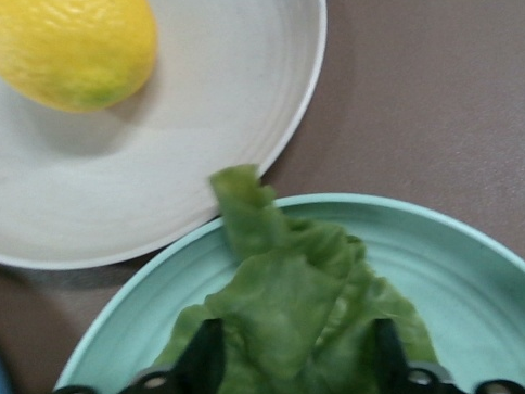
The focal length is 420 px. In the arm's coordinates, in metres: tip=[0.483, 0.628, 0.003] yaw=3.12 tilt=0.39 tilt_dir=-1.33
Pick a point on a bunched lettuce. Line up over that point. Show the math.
Bunched lettuce: at (297, 322)
Where the gripper would land: (298, 334)
Offset right in the image: about 0.004 m
Offset up in the image: about 0.006 m
Image right, in the arm's axes = (cos(yaw), sin(yaw)) = (cos(3.12), sin(3.12)) = (-1.000, 0.022)
Image up, in the arm's axes = (-sin(yaw), cos(yaw)) = (-0.022, -1.000)
Move = offset right * image right + offset up * image up = 0.004 * (-1.000, 0.022) + 0.006 * (-0.022, -1.000) = (-0.004, -0.006) m
Target = tip + move = (0.483, 0.628) + (-0.004, -0.006) = (0.479, 0.622) m
Distance to move = sqrt((-0.004)^2 + (-0.006)^2) = 0.007 m
Lined up to begin with (within 0.02 m)? 0.007 < 0.02, so yes
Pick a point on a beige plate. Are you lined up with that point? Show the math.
Beige plate: at (237, 83)
Where the gripper would land: (298, 334)
Offset right in the image: about -0.027 m
Offset up in the image: about 0.106 m
Image right, in the arm's axes = (cos(yaw), sin(yaw)) = (cos(3.12), sin(3.12)) = (-1.000, 0.022)
Image up, in the arm's axes = (-sin(yaw), cos(yaw)) = (-0.022, -1.000)
Move = offset right * image right + offset up * image up = -0.027 * (-1.000, 0.022) + 0.106 * (-0.022, -1.000) = (0.025, -0.107) m
Target = tip + move = (0.483, 0.628) + (0.025, -0.107) = (0.508, 0.521) m
Distance to move = sqrt(0.025^2 + (-0.107)^2) = 0.110 m
Lined up (within 0.02 m)? 0.110 >= 0.02, so no
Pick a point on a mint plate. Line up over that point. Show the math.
Mint plate: at (497, 300)
Where the gripper would land: (298, 334)
Offset right in the image: about 0.075 m
Offset up in the image: about 0.013 m
Image right, in the arm's axes = (cos(yaw), sin(yaw)) = (cos(3.12), sin(3.12)) = (-1.000, 0.022)
Image up, in the arm's axes = (-sin(yaw), cos(yaw)) = (-0.022, -1.000)
Move = offset right * image right + offset up * image up = 0.075 * (-1.000, 0.022) + 0.013 * (-0.022, -1.000) = (-0.075, -0.011) m
Target = tip + move = (0.483, 0.628) + (-0.075, -0.011) = (0.408, 0.617) m
Distance to move = sqrt((-0.075)^2 + (-0.011)^2) = 0.076 m
Lined up to begin with (within 0.02 m)? 0.076 >= 0.02, so no
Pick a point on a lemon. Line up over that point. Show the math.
Lemon: at (63, 17)
Where the gripper would land: (298, 334)
Offset right in the image: about -0.070 m
Offset up in the image: about 0.105 m
Image right, in the arm's axes = (cos(yaw), sin(yaw)) = (cos(3.12), sin(3.12)) = (-1.000, 0.022)
Image up, in the arm's axes = (-sin(yaw), cos(yaw)) = (-0.022, -1.000)
Move = offset right * image right + offset up * image up = -0.070 * (-1.000, 0.022) + 0.105 * (-0.022, -1.000) = (0.068, -0.107) m
Target = tip + move = (0.483, 0.628) + (0.068, -0.107) = (0.551, 0.521) m
Distance to move = sqrt(0.068^2 + (-0.107)^2) = 0.127 m
Lined up to begin with (within 0.02 m)? 0.127 >= 0.02, so no
